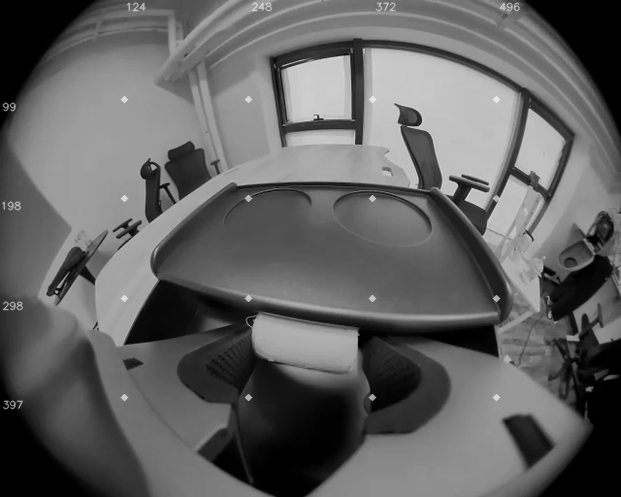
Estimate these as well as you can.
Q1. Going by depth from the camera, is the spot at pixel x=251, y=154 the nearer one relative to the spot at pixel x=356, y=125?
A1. No

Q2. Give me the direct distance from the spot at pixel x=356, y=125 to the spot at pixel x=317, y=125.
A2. 0.42 meters

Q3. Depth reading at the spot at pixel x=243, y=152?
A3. 1.52 meters

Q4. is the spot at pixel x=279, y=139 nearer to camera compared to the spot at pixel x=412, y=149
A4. No

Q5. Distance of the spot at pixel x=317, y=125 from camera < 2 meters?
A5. Yes

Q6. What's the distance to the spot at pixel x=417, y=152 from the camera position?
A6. 0.78 meters

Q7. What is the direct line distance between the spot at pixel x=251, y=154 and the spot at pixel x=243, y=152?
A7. 0.14 meters

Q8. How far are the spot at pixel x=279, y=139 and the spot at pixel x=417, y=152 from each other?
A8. 1.49 meters

